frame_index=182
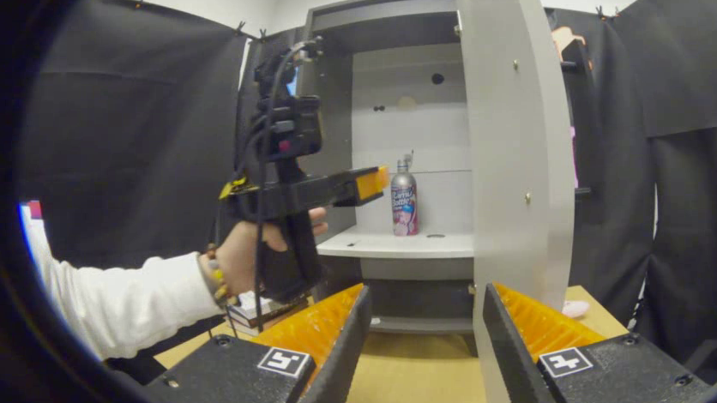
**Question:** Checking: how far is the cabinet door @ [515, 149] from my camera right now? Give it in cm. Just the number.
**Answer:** 16.4

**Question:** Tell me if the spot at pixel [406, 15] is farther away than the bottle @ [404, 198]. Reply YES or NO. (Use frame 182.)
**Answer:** NO

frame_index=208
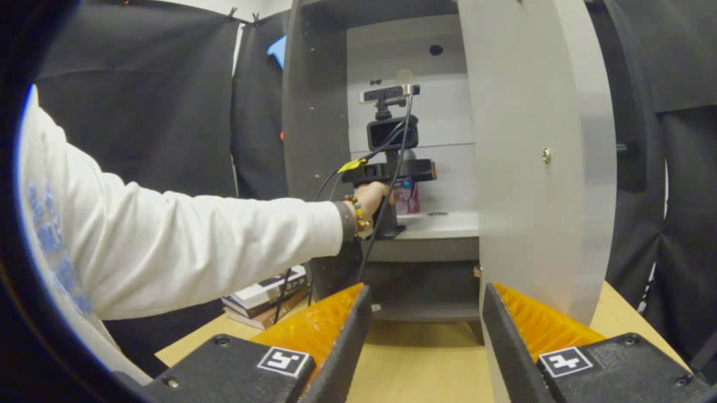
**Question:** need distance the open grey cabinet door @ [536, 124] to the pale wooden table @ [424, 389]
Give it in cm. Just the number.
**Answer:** 53.1

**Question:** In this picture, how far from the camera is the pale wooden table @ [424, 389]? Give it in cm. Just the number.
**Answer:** 39.6

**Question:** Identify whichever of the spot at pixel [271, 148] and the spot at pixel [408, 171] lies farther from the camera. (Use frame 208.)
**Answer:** spot at pixel [271, 148]

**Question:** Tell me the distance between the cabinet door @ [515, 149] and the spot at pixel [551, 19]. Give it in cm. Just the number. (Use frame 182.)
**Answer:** 125.6

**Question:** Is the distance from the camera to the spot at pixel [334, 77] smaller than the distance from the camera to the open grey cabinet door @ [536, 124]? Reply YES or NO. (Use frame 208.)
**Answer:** NO

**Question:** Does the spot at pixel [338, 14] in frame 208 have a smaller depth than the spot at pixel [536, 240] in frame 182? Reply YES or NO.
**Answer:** NO

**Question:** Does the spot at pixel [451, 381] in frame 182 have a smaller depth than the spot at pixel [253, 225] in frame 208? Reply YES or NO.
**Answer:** NO

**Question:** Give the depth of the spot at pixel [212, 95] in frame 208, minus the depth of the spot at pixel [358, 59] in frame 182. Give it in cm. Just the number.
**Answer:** 24.4

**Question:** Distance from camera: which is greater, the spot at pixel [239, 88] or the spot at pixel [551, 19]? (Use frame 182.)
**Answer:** spot at pixel [239, 88]

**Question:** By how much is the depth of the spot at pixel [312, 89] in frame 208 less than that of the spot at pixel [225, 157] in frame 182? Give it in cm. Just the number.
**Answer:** 57.5

